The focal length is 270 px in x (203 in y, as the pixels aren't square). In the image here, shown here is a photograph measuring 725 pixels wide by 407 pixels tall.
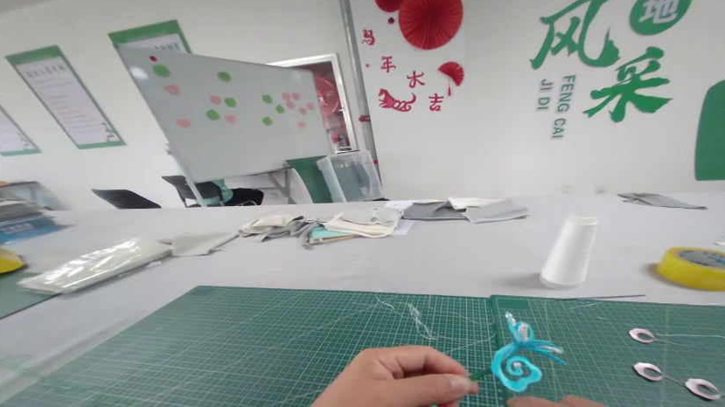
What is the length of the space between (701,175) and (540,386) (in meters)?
4.272

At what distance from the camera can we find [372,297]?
1.524 ft

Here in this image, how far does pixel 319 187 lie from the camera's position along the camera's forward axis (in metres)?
2.715

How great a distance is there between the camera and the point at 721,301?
0.309 meters

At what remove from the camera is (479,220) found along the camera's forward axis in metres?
0.806

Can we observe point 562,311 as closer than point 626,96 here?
Yes

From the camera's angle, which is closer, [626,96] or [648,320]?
[648,320]

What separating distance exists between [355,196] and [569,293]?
2.373m

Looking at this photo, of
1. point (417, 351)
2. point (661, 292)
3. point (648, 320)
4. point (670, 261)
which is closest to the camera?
point (417, 351)

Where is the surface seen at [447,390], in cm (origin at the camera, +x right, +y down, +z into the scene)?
(5.1, 15.3, 13.6)

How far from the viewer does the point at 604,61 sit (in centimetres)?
223.3

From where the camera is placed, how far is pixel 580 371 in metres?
0.237

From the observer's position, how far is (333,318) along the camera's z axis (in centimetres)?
42.2

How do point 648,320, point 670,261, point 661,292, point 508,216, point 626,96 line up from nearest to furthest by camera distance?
point 648,320 → point 661,292 → point 670,261 → point 508,216 → point 626,96

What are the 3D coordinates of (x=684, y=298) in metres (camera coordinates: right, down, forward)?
(0.517, 0.194, 0.329)

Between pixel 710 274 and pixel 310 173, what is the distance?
2611 mm

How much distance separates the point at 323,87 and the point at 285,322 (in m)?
3.143

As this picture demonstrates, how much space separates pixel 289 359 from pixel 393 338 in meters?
0.149

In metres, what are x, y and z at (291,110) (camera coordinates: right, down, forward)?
(-0.595, -1.066, 2.829)

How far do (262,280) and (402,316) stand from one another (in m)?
0.372

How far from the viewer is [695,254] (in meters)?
0.402

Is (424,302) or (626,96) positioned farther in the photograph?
(626,96)

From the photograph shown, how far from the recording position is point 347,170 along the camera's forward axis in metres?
2.670
